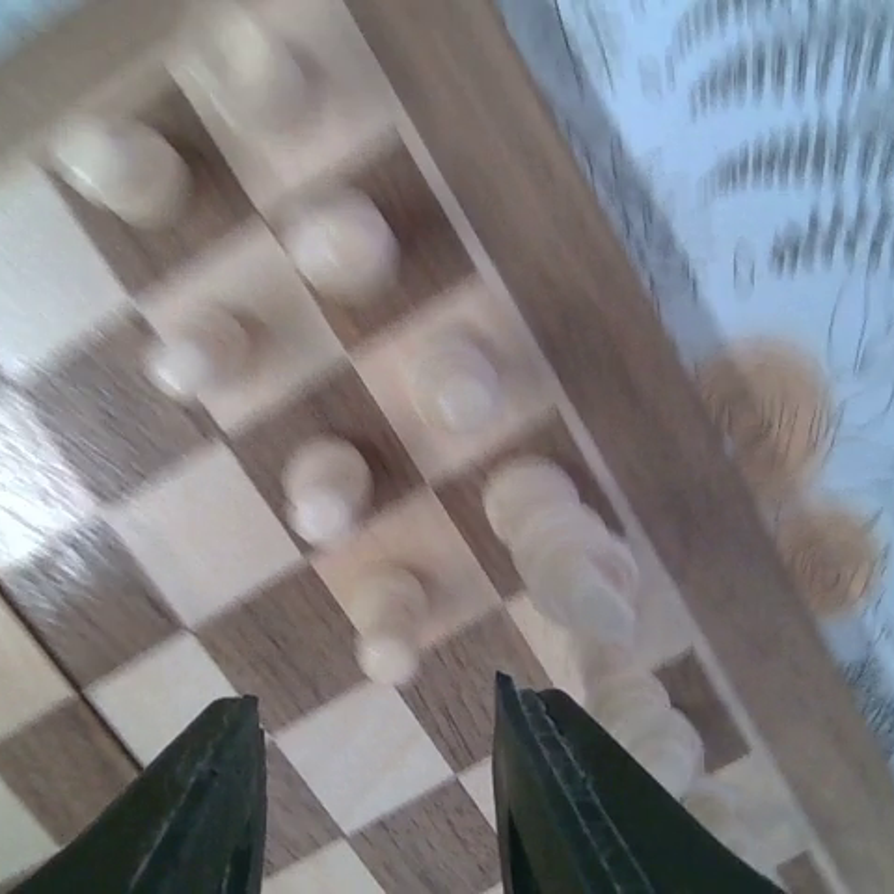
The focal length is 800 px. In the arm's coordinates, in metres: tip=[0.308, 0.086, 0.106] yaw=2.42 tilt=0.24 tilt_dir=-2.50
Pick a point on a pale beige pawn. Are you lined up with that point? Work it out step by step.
Pale beige pawn: pixel (120, 162)
Going straight down, the gripper lands at: (380, 544)
Gap right in the picture ~ -0.043 m
Gap up in the picture ~ 0.074 m
Picture right, in the arm's axes = (cos(yaw), sin(yaw)) = (cos(2.42), sin(2.42)) = (-0.751, 0.661)
Picture up, in the arm's axes = (-sin(yaw), cos(yaw)) = (-0.661, -0.751)
Move = gap right * picture right + gap up * picture up = -0.043 * (-0.751, 0.661) + 0.074 * (-0.661, -0.751) = (-0.017, -0.084) m
Goal = tip + move = (0.308, 0.086) + (-0.017, -0.084) = (0.291, 0.002) m
Length of the move = sqrt((-0.017)**2 + (-0.084)**2) = 0.086 m
Lined up (within 0.02 m)? 0.086 >= 0.02, so no
